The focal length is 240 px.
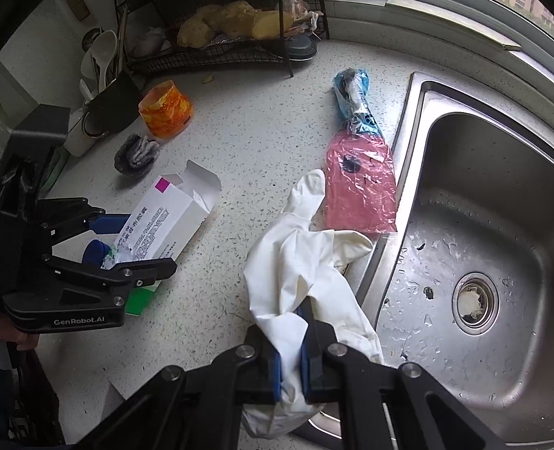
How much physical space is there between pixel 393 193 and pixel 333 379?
131 mm

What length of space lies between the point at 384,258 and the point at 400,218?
36 mm

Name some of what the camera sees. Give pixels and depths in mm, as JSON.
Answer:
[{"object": "white glove", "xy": [298, 256], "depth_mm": 106}, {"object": "sink", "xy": [482, 230], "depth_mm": 307}]

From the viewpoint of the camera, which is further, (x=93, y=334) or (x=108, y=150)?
(x=108, y=150)

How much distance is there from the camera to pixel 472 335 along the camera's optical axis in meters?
0.253

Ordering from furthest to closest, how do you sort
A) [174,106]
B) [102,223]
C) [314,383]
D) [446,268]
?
[446,268], [174,106], [102,223], [314,383]

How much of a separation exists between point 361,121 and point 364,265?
108 mm

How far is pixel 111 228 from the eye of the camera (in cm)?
18.5

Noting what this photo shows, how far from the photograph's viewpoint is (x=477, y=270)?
0.952 ft

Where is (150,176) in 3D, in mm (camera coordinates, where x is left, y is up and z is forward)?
(147, 58, 247)

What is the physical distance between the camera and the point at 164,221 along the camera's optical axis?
6.85 inches

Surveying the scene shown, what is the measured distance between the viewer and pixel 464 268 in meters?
0.298

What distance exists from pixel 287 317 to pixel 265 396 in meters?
0.032

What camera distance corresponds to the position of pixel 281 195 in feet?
0.640

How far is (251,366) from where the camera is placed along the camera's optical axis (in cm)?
7.3

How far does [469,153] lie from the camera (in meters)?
0.246

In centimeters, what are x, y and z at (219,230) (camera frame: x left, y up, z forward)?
(4.8, -0.5, 19.4)

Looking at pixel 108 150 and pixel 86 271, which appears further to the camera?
pixel 108 150
